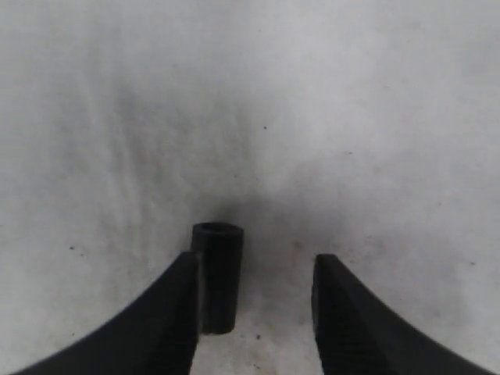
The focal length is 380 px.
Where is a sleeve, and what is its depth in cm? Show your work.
Location: (217, 273)
Endpoints: (211, 333), (218, 222)
Size in pixels = √((218 - 211)² + (333 - 222)²) = 111 px
True size ≈ 3.6 cm
Depth = focal length · true size / size in pixels = 380 · 3.6 / 111 = 12.3 cm
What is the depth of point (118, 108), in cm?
13.8
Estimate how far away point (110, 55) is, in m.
0.138
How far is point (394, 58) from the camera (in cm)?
13.7
